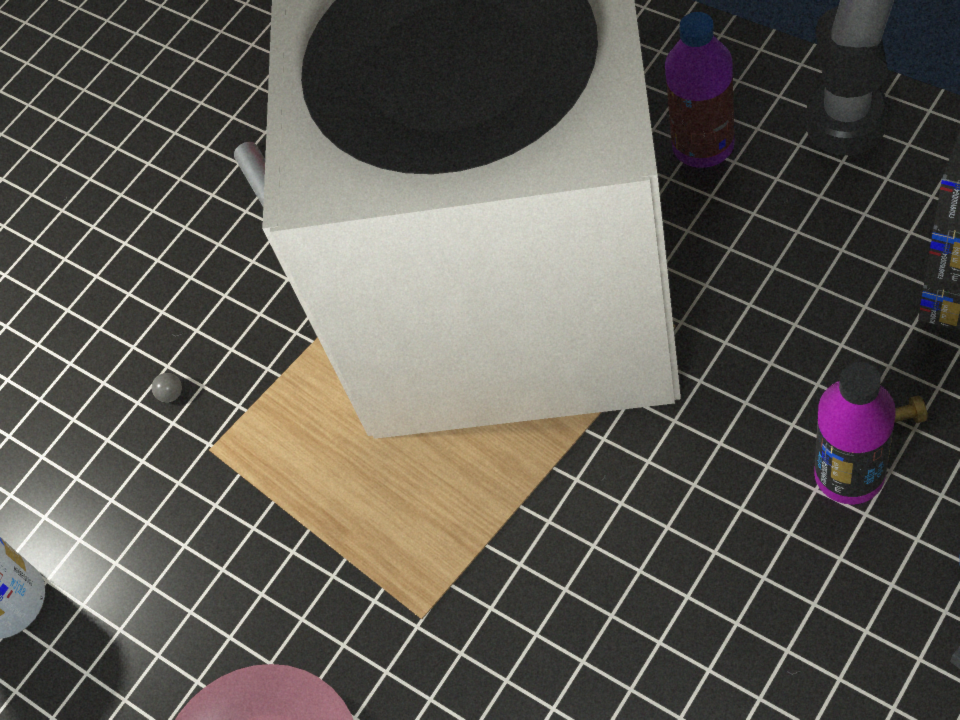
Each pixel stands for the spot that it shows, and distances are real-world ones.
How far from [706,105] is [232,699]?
26.70 inches

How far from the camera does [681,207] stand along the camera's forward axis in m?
1.413

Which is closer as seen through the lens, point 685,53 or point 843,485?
point 843,485

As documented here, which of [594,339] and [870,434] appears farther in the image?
[594,339]

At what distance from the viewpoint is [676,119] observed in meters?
1.387

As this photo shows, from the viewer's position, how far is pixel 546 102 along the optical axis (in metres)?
1.059

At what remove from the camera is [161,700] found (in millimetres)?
1247

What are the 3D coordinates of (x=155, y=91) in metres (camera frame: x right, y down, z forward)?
(-0.357, -0.295, 1.607)

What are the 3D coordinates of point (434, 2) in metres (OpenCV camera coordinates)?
(-0.035, -0.278, 1.139)

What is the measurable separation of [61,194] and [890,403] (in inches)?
35.26

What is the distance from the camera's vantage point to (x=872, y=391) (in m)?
1.100

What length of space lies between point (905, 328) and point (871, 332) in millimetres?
30

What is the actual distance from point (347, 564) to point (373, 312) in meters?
0.253

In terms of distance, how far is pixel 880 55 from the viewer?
1.303m

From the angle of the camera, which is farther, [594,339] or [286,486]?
[286,486]

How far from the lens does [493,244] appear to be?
1083 millimetres

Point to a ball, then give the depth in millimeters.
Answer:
[166, 387], 1377 millimeters

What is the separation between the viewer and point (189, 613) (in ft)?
4.210
